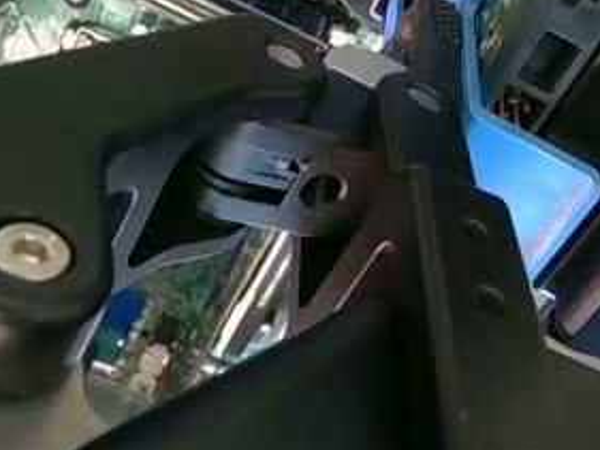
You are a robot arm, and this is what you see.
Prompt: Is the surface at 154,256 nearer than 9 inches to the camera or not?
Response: Yep.

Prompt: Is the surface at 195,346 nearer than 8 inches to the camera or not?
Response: Nope.

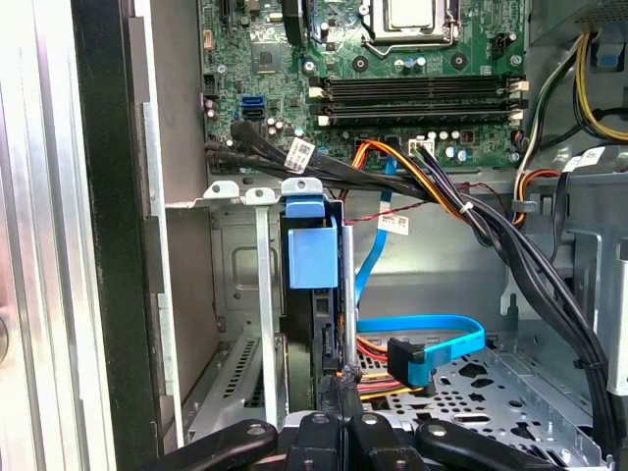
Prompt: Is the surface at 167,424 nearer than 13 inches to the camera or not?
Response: Yep.

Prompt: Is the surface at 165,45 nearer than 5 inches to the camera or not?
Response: Nope.

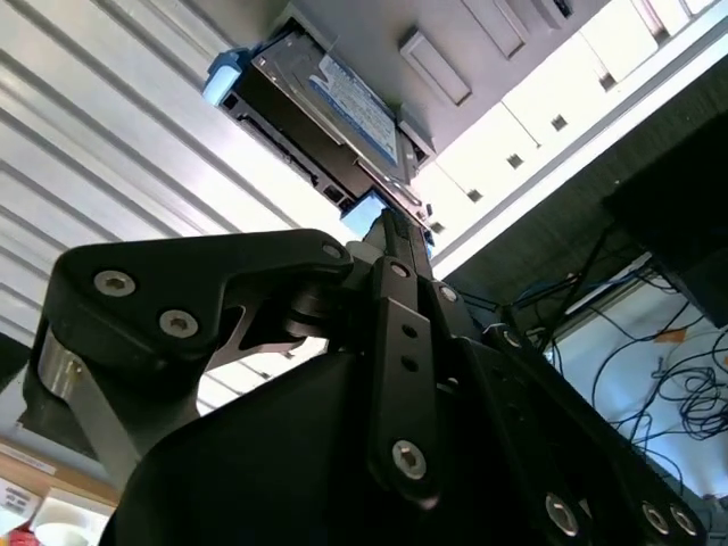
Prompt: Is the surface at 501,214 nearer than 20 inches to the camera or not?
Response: Yep.

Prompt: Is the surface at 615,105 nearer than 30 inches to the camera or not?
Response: Yep.

